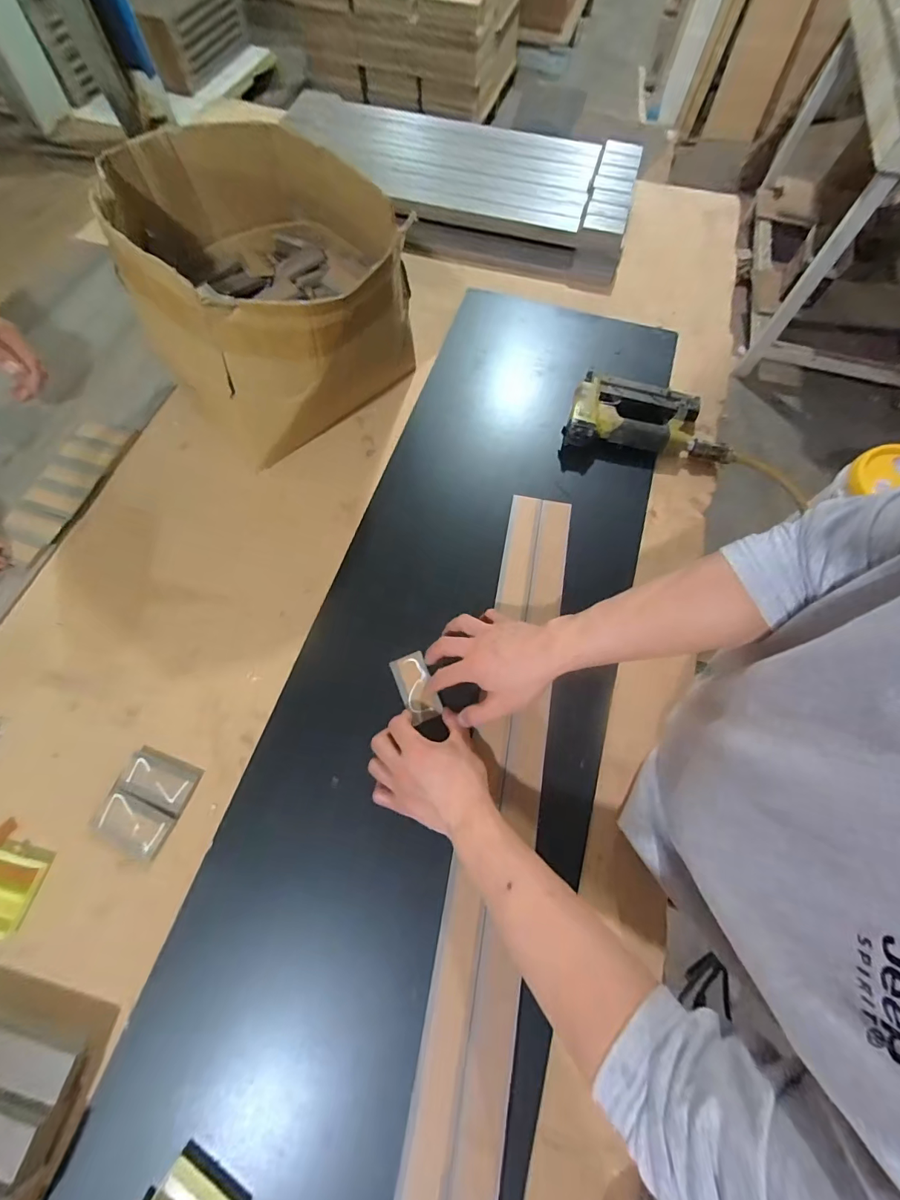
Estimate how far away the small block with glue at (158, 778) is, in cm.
47.1
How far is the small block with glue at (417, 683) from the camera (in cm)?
51.2
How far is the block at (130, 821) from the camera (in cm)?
45.2
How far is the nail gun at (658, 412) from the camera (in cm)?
65.2
